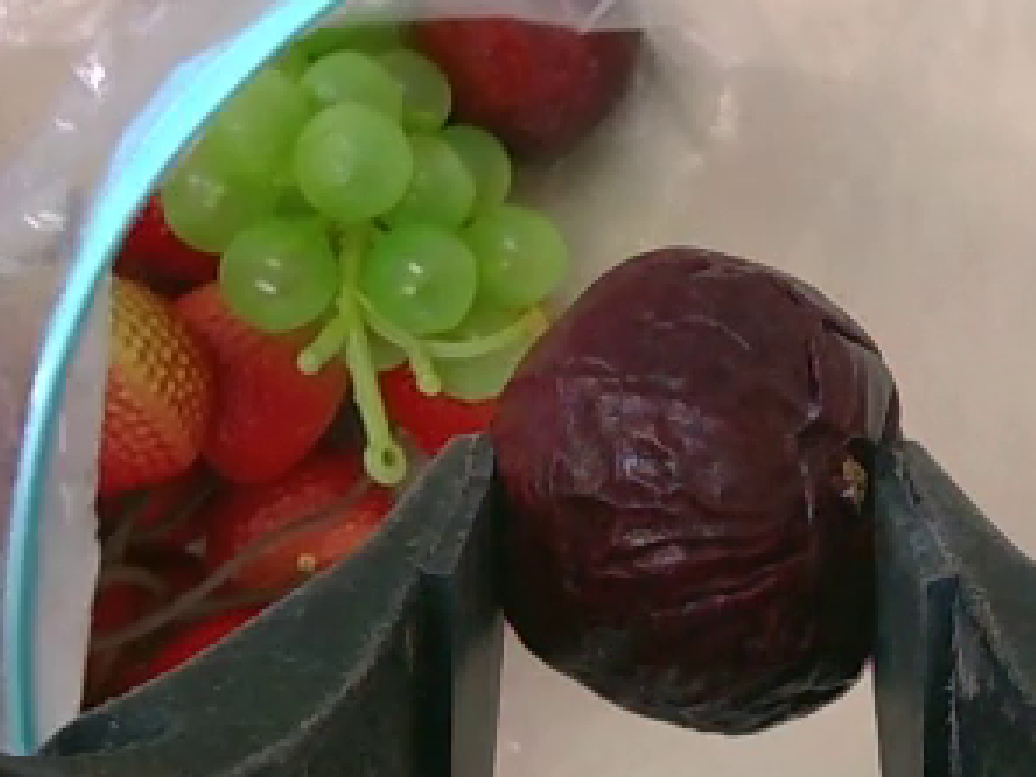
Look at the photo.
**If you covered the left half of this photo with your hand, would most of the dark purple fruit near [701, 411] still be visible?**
yes

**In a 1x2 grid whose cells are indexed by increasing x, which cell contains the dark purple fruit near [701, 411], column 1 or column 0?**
column 1

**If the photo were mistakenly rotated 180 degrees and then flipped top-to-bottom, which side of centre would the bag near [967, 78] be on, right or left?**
left

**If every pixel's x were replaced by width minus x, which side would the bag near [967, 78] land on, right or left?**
left

